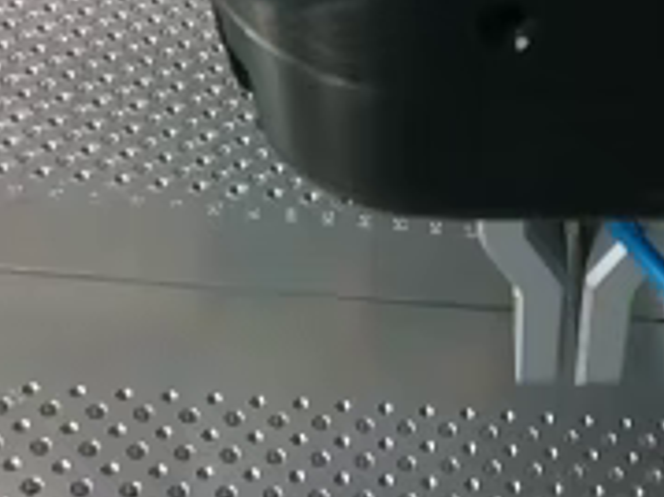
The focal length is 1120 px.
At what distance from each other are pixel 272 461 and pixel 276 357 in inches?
2.25

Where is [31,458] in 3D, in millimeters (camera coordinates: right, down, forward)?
(-128, 91, 506)

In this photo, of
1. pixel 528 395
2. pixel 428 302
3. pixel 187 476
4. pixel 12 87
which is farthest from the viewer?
pixel 12 87

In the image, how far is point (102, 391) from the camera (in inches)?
20.95

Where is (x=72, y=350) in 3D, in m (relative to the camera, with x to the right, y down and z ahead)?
(-0.120, 0.048, 0.547)

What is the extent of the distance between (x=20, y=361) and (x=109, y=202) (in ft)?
0.360

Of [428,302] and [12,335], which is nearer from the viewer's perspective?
[12,335]

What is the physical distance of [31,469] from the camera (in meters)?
0.502

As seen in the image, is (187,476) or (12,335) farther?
(12,335)

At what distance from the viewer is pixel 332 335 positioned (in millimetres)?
566

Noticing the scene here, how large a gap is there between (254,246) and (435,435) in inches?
5.75

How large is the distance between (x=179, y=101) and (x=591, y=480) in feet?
1.065

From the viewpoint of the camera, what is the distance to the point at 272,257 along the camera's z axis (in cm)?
59.8

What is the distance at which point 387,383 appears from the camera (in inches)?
21.59

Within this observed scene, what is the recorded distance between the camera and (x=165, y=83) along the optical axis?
68.3 cm

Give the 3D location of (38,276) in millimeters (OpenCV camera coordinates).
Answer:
(-141, 14, 576)

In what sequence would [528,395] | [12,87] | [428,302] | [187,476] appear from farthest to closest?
[12,87] → [428,302] → [528,395] → [187,476]

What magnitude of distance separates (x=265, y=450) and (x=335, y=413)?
38mm

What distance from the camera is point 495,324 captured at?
0.580 meters

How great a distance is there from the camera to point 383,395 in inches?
21.39

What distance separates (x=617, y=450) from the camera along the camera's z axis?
0.531 metres

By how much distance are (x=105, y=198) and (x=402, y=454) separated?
0.215 metres
